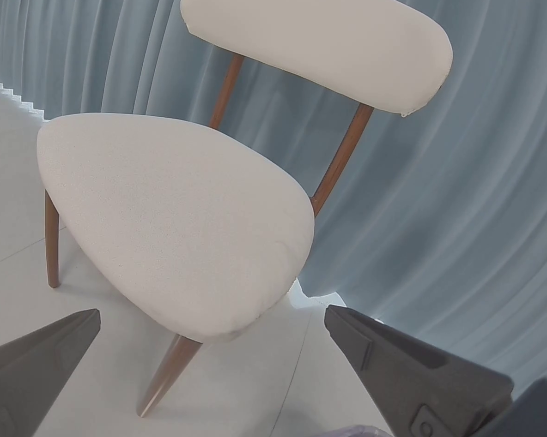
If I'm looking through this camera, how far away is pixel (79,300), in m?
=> 0.443
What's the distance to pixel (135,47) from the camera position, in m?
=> 0.546
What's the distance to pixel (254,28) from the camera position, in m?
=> 0.341
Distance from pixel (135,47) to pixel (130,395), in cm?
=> 94.5
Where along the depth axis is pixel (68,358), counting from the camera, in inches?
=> 2.3
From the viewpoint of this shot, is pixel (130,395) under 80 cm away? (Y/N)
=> Y
